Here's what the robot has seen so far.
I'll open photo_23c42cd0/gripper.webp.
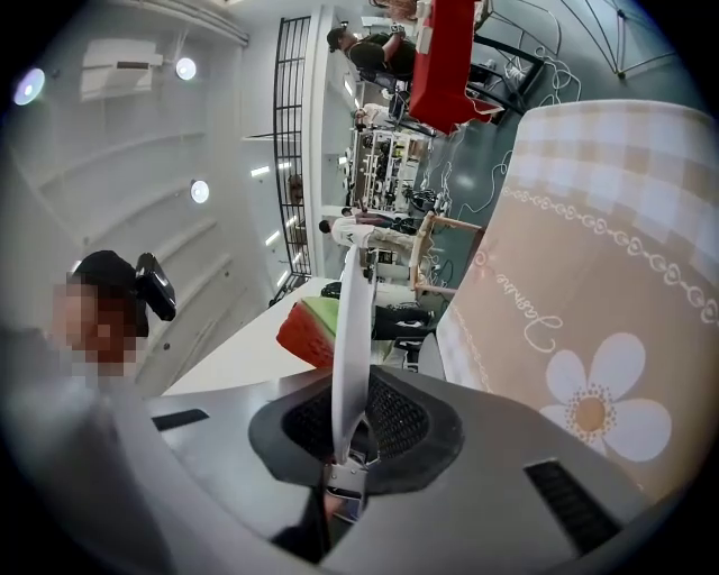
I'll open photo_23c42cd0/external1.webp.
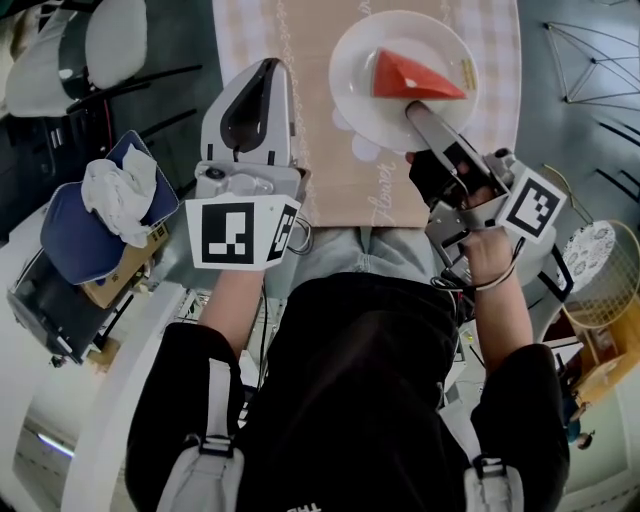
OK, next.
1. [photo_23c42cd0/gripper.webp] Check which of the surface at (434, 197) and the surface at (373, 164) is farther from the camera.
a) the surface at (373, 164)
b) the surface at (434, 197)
a
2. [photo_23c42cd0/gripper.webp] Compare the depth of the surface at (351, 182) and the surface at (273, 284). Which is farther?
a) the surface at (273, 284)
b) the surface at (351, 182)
a
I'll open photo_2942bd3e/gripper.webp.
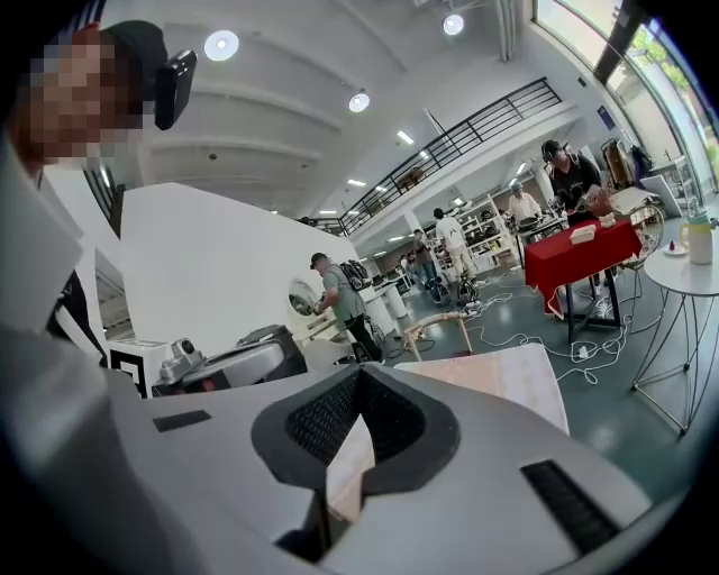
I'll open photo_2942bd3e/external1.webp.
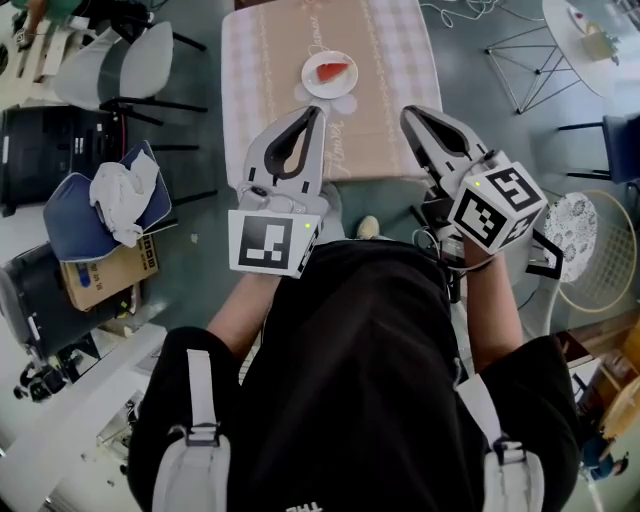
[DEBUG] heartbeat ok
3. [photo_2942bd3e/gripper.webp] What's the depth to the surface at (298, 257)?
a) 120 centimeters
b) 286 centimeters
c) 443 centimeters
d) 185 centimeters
b
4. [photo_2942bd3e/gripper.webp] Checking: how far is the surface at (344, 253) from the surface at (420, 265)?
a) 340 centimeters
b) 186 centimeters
b
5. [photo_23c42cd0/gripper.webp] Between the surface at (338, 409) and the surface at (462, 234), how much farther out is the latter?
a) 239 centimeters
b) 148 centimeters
b
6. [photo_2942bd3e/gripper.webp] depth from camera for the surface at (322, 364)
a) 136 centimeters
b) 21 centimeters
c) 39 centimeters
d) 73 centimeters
a
